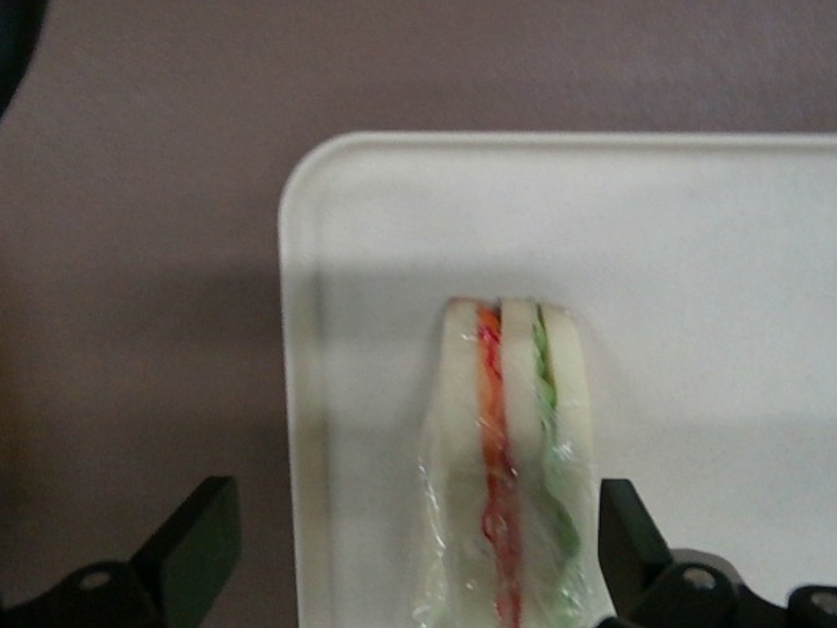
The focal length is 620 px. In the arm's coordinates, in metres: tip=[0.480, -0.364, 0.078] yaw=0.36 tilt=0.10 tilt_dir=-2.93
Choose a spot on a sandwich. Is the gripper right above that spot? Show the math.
Sandwich: pixel (507, 440)
Spot straight below the gripper: (441, 439)
Gap right in the image: about 0.021 m
Gap up in the image: about 0.001 m
Image right, in the arm's axes = (cos(yaw), sin(yaw)) = (cos(0.36), sin(0.36)) = (0.936, 0.352)
Image up, in the arm's axes = (-sin(yaw), cos(yaw)) = (-0.352, 0.936)
Move = gap right * image right + gap up * image up = 0.021 * (0.936, 0.352) + 0.001 * (-0.352, 0.936) = (0.019, 0.008) m
Goal = tip + move = (0.480, -0.364) + (0.019, 0.008) = (0.499, -0.356) m
Distance to move = sqrt(0.019^2 + 0.008^2) = 0.021 m
Lined up (within 0.02 m)? 0.021 >= 0.02, so no
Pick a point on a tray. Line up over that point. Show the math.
Tray: pixel (750, 298)
Spot straight below the gripper: (441, 439)
Gap right in the image: about 0.109 m
Gap up in the image: about 0.039 m
Image right, in the arm's axes = (cos(yaw), sin(yaw)) = (cos(0.36), sin(0.36)) = (0.936, 0.352)
Image up, in the arm's axes = (-sin(yaw), cos(yaw)) = (-0.352, 0.936)
Move = gap right * image right + gap up * image up = 0.109 * (0.936, 0.352) + 0.039 * (-0.352, 0.936) = (0.088, 0.075) m
Goal = tip + move = (0.480, -0.364) + (0.088, 0.075) = (0.568, -0.289) m
Distance to move = sqrt(0.088^2 + 0.075^2) = 0.116 m
Lined up before moving (within 0.02 m)? 0.116 >= 0.02, so no
